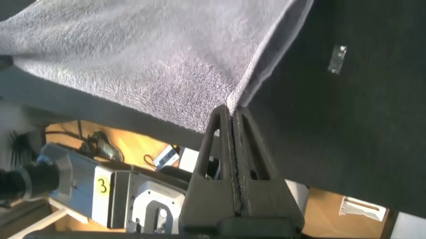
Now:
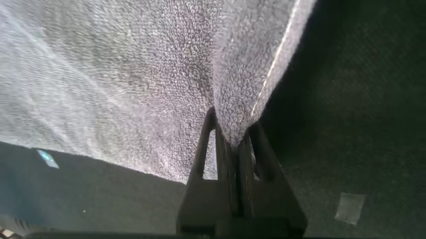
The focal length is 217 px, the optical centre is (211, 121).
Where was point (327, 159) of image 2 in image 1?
[329, 22]
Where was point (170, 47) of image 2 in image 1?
out of view
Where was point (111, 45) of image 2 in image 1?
out of view
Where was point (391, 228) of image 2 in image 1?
[358, 75]
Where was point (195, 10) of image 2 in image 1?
out of view
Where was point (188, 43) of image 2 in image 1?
out of view
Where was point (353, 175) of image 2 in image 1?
[341, 33]
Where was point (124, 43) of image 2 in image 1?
out of view
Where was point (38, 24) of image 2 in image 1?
out of view
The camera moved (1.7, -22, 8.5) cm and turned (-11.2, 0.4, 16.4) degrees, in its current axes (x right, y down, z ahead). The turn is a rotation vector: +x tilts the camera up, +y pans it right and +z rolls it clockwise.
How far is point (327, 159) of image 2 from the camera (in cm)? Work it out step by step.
In image 1: (329, 22)
Lens distortion: small
With the camera's turn undone = (329, 22) rotated by (11.2, -0.4, -16.4) degrees = (299, -69)
Parallax in y = -69 - 159 = -228 px
Pixels from centre = -69 - 121 = -190 px
Depth = (focal length · move down - pixels from centre · move ahead) / parallax = (217 · (-22) - (-190) · 8.5) / (-228) = (-4774 - (-1615)) / (-228) = -3159 / (-228) = 13.9 cm
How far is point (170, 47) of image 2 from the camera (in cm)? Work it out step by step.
In image 1: out of view, so can't triangulate
Depth ≈ 12.3 cm
